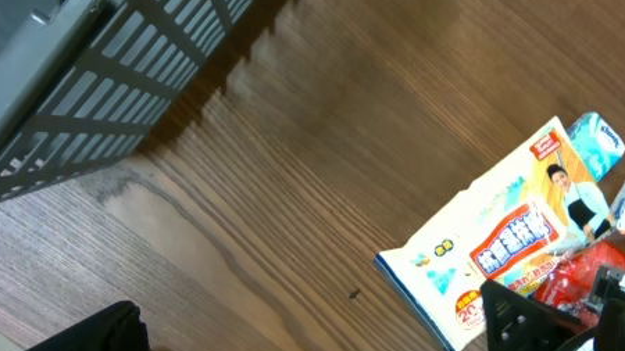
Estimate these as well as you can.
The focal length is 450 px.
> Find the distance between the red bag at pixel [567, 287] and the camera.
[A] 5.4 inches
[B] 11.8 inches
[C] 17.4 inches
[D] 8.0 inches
C
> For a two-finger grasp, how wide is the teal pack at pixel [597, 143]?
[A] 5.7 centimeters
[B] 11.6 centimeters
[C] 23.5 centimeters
A
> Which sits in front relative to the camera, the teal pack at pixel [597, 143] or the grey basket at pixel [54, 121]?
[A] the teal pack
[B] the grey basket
B
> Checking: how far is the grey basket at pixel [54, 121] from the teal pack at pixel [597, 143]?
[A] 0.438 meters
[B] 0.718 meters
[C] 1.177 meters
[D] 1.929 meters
A
